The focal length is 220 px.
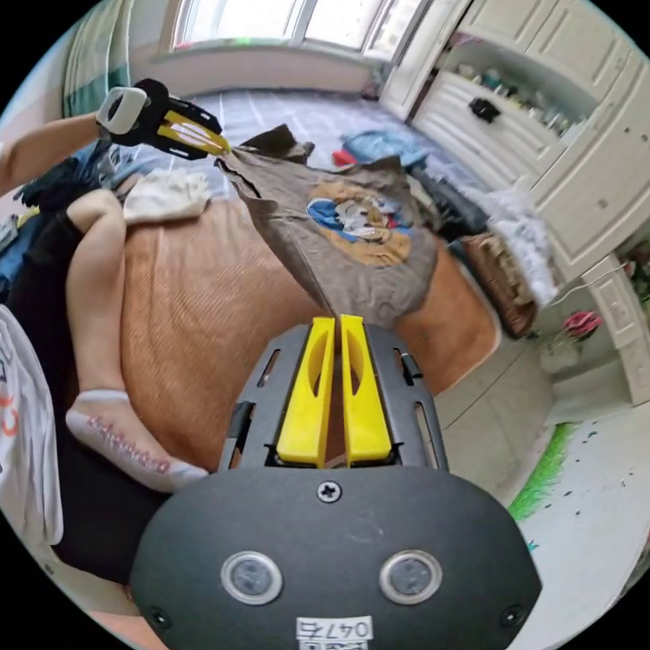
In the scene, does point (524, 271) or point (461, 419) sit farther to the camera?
point (461, 419)

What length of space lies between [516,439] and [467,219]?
133.6 centimetres

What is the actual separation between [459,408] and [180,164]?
1621 mm

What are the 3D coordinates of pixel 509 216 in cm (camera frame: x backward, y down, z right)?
(-70.2, -48.5, 81.1)

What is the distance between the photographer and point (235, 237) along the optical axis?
0.49 m

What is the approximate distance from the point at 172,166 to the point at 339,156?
0.62 m

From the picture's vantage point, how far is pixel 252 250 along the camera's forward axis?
47.7 centimetres

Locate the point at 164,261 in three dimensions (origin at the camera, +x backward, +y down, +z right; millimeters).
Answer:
(-413, -135, -356)

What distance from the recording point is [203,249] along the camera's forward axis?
17.71 inches

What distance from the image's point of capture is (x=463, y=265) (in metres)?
0.62

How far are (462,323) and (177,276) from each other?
697mm

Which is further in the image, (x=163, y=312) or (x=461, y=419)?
(x=461, y=419)

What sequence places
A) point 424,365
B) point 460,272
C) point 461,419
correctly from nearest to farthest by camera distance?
point 424,365 → point 460,272 → point 461,419

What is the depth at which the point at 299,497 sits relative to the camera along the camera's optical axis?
0.04 m

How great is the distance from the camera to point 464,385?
1.04 m

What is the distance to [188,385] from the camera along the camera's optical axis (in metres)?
0.33

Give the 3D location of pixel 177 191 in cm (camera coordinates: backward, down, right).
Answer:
(-46.7, -35.3, -40.7)

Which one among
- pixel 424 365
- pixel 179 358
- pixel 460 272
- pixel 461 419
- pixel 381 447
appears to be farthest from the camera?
pixel 461 419

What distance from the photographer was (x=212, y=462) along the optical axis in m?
0.28

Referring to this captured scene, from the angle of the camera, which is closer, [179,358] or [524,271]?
[179,358]

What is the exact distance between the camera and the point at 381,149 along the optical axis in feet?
2.21

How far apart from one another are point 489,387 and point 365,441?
1.44m

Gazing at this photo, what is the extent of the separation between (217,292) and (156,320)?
13.2 cm
